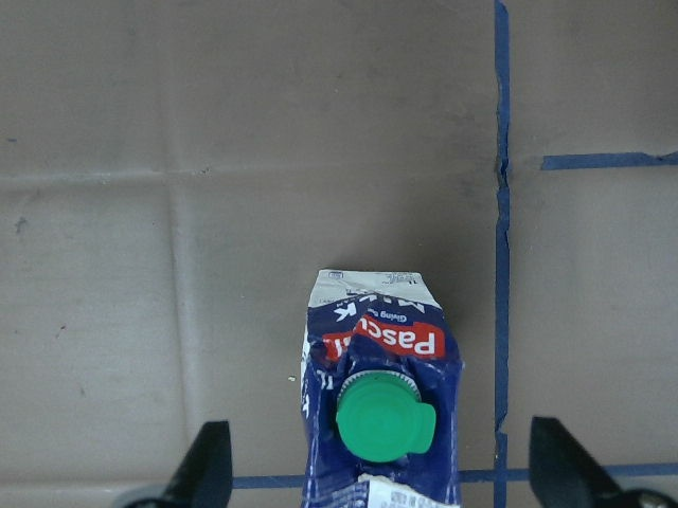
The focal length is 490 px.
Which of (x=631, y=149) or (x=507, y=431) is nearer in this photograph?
(x=631, y=149)

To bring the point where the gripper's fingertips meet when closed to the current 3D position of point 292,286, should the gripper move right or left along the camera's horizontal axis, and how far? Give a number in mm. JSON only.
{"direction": "left", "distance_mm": 47}

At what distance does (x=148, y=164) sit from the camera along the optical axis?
0.350m

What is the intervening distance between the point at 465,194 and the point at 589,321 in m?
0.132

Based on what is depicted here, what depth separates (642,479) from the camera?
14.83 inches

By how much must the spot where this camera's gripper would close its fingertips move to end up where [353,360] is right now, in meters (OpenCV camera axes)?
(-0.007, -0.019, 0.021)

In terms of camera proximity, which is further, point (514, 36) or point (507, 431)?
point (507, 431)

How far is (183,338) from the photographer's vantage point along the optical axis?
0.367 metres

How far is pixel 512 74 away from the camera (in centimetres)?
33.9

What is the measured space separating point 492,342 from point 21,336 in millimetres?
352

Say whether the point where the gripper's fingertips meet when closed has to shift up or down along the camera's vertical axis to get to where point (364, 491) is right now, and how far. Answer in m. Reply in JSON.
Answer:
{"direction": "down", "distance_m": 0.033}

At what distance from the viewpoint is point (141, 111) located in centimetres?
34.6

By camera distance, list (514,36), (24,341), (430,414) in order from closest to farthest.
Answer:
(430,414)
(514,36)
(24,341)

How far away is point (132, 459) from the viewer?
380 mm

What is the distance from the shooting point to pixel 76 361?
0.370 meters

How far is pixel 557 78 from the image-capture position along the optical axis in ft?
1.113

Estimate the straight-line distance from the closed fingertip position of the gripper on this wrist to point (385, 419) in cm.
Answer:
1.4

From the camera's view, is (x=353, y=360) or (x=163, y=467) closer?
(x=353, y=360)

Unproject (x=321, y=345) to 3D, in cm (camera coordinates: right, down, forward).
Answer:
(-0.8, 3.6, 19.9)

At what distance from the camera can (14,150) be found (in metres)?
0.350

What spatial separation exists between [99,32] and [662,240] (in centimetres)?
42.5

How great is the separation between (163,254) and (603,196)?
12.54 inches

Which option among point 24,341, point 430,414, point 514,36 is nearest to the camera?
point 430,414

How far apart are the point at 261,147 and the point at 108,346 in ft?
0.616

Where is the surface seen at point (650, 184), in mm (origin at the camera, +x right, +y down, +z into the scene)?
(220, -50, 347)

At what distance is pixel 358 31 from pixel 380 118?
60 mm

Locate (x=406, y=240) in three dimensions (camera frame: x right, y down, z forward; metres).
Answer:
(0.048, -0.011, 0.355)
